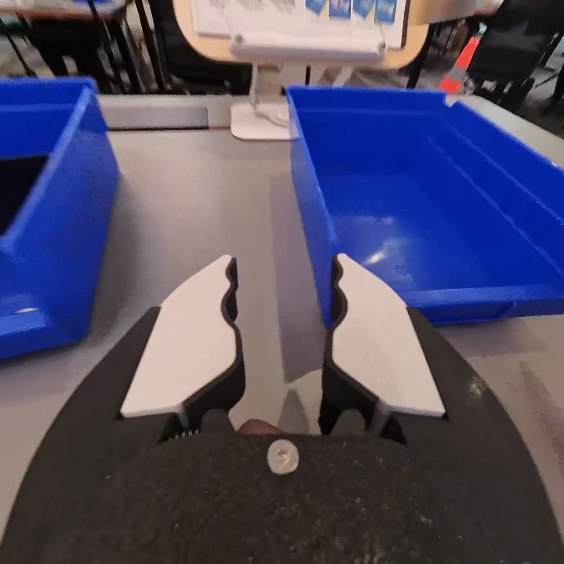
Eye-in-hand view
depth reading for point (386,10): 341 millimetres
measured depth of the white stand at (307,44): 329 millimetres
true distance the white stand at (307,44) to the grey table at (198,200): 246 millimetres
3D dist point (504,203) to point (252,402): 300 millimetres
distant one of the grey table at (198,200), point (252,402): the grey table at (198,200)
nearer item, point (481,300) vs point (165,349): point (165,349)
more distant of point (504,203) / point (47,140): point (47,140)
